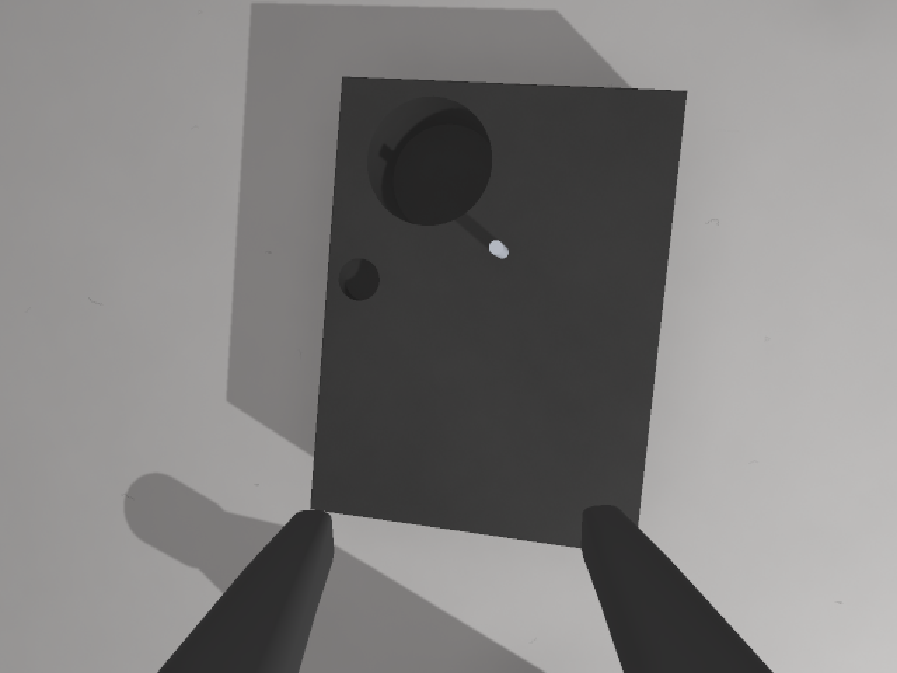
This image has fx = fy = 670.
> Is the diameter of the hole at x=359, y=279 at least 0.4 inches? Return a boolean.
true
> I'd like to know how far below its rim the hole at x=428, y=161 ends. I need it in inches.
1.8 inches
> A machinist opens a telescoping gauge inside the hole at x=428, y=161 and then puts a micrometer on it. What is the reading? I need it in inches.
2.1 inches
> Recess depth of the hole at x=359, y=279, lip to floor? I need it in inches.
0.4 inches
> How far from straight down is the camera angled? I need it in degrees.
10°
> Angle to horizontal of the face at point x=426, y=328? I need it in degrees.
0°
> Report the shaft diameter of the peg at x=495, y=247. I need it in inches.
0.2 inches
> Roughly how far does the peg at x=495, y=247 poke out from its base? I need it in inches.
1.1 inches
